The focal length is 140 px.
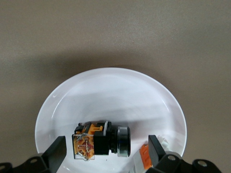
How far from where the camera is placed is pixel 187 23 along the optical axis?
15.7 centimetres

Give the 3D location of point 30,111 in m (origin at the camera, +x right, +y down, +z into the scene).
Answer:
(-0.111, 0.032, 0.179)

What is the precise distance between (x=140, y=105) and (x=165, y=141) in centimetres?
6.1

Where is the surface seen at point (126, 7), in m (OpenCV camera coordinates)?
(0.011, -0.087, 0.151)

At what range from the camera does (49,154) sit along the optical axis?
114mm

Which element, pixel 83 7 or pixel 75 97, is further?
pixel 75 97

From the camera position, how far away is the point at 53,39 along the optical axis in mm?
157

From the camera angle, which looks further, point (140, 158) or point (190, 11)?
point (140, 158)

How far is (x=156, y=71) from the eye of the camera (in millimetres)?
171

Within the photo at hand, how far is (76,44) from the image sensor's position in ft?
0.52

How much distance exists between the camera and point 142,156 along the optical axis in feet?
0.59

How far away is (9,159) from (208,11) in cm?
31.7

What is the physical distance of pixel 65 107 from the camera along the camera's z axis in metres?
0.17

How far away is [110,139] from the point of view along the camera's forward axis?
0.16 metres

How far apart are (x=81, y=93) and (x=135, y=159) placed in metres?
0.12

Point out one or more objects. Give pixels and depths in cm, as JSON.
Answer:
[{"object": "white plate", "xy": [108, 90], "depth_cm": 17.1}, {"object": "orange switch", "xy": [101, 141], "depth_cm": 15.8}]

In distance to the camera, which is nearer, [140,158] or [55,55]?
[55,55]

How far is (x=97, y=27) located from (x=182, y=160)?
150 mm
